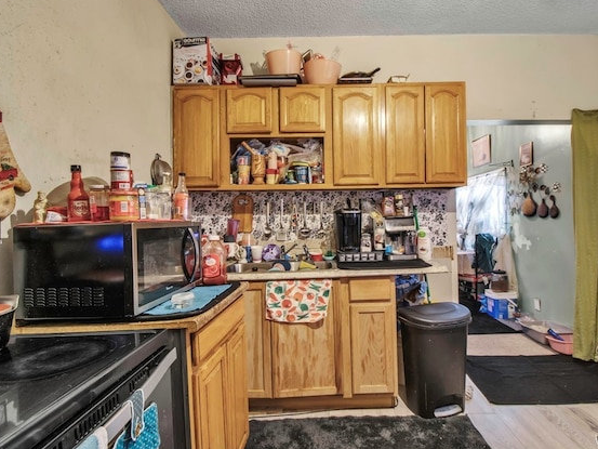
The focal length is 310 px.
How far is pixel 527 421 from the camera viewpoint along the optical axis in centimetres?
189

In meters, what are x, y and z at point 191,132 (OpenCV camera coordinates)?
(-0.80, -0.69, 2.38)

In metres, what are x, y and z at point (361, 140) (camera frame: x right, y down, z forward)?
(0.48, -0.64, 2.35)

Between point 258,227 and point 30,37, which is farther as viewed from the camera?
point 258,227

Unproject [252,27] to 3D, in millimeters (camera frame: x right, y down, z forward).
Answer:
(-367, -1575, 2523)

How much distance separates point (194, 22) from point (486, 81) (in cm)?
245

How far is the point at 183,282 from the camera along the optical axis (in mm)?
1489

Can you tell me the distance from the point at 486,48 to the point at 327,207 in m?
1.93

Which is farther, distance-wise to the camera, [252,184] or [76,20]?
[252,184]

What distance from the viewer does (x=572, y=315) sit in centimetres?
284

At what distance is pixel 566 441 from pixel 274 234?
2.28 m

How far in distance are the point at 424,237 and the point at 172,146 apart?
2.03 metres

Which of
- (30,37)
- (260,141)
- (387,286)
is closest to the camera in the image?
(30,37)

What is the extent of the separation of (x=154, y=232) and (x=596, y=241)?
10.8 ft

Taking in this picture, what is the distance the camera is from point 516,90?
103 inches

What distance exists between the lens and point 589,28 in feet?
8.17

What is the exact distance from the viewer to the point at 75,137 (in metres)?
1.50

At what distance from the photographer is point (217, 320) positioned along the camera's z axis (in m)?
1.35

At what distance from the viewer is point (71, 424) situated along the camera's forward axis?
625mm

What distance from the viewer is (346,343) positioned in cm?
209

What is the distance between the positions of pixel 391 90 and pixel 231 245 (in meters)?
1.72

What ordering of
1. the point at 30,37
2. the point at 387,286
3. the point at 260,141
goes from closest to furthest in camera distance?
the point at 30,37, the point at 387,286, the point at 260,141

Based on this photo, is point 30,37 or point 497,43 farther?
point 497,43
